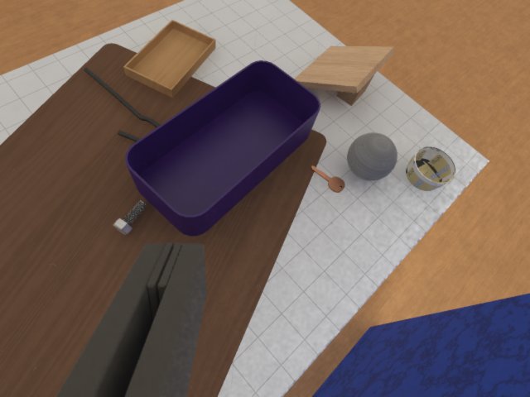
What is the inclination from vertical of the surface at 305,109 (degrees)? 0
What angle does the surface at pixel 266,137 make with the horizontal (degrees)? 0
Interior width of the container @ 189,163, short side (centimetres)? 11.6
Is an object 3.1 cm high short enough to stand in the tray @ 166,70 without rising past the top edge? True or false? false
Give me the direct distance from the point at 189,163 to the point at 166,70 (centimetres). 17.3
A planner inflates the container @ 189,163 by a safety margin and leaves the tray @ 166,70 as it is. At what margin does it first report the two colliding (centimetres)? 6.8
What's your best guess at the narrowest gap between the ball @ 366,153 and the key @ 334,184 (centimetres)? 1.7
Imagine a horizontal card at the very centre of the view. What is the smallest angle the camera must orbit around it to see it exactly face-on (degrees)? 27
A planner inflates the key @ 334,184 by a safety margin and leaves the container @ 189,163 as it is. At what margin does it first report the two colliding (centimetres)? 3.5
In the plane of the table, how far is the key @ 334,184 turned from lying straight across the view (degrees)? 38
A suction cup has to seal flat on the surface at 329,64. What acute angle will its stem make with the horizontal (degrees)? 59
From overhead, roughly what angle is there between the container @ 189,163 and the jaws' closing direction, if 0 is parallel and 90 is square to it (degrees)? 48
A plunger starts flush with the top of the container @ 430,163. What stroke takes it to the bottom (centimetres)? 3.0
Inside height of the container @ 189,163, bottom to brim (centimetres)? 5.8
